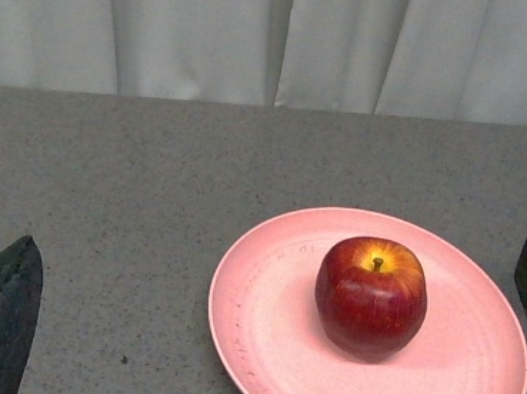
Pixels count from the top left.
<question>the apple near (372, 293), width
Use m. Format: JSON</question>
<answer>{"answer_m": 0.072}</answer>
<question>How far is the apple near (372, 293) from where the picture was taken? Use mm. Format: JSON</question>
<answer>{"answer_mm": 372}</answer>
